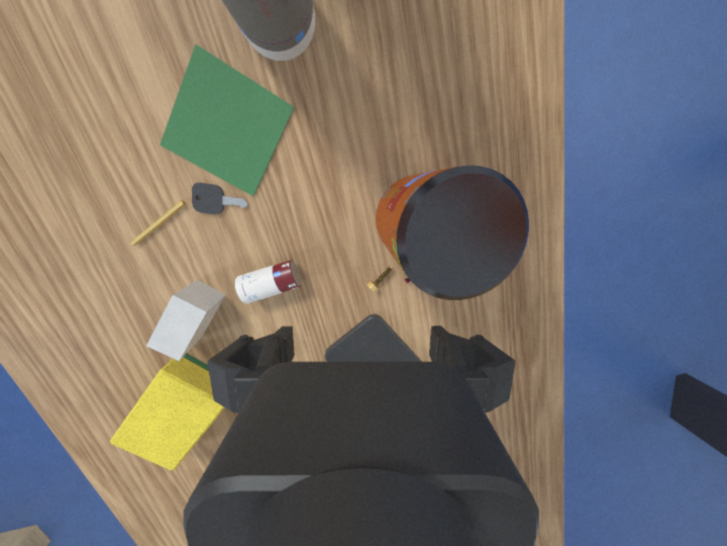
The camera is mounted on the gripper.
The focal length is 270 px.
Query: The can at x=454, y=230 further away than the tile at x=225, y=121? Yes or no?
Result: no
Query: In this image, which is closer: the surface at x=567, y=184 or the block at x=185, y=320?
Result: the block at x=185, y=320
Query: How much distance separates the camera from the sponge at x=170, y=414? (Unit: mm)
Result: approximately 255 millimeters
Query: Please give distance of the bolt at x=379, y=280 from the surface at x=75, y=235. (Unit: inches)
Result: approximately 10.5 inches
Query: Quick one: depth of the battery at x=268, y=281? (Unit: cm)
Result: approximately 23.2 centimeters
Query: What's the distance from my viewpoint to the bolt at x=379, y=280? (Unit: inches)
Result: approximately 10.1 inches
